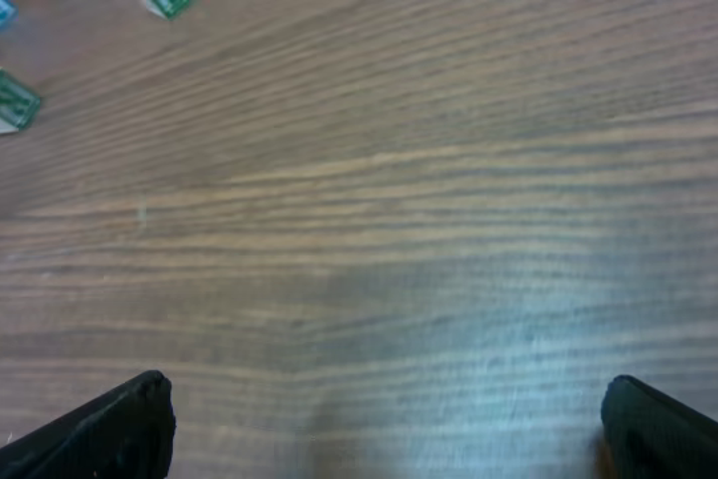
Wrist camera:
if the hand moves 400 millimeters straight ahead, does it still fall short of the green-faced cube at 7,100 no
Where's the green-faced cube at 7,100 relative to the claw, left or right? left
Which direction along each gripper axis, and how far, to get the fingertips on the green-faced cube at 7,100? left by 253 millimeters, then up by 37 millimeters, then forward by 214 millimeters
